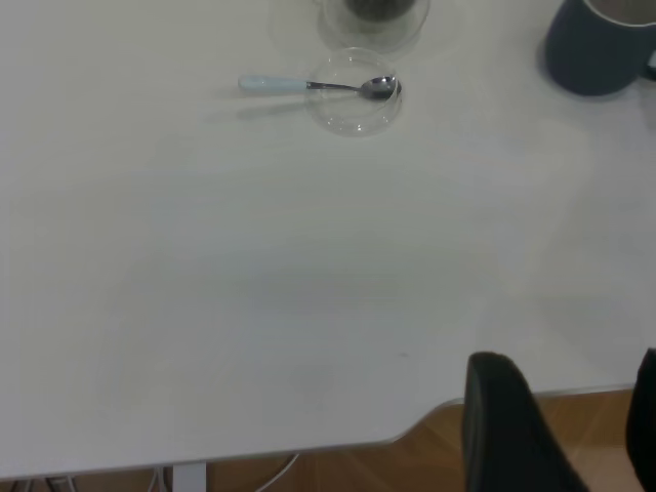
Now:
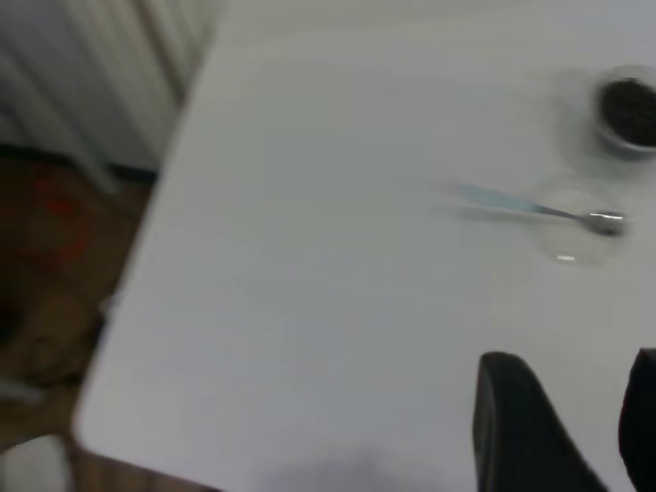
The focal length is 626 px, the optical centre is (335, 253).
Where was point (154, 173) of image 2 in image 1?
out of view
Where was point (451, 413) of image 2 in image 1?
[280, 306]
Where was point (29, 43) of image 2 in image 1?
out of view
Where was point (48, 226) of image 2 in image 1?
out of view
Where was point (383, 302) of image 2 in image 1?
[179, 220]
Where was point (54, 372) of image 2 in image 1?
out of view
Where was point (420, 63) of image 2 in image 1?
out of view
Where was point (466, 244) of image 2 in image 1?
[252, 141]
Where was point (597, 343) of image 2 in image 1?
[402, 198]
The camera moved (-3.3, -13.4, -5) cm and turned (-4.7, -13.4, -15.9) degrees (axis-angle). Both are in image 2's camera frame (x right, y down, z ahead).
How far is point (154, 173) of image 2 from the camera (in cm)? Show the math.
In image 1: out of view, so can't triangulate
Depth by eye ≈ 159.5 cm
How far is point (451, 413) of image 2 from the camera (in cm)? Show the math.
In image 1: (280, 306)
Lens distortion: small
Corrected for the turn = (280, 306) rotated by (4.7, 13.4, 15.9) degrees = (420, 258)
Parallax in y = 258 - 413 = -155 px
Pixels from centre = 258 - 253 = 5 px
Depth = (focal length * move down - pixels from centre * move ahead) / parallax = (626 * (-13.4) - 5 * (-5)) / (-155) = (-8388.4 - (-25)) / (-155) = -8363.4 / (-155) = 54.0 cm
